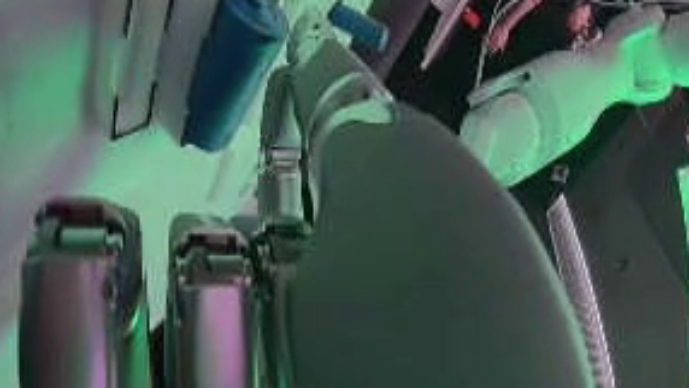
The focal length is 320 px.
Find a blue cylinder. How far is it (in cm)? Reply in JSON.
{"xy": [249, 27], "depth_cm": 11.3}
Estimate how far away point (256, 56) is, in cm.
12.1
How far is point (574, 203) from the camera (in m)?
2.570
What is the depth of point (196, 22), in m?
0.108
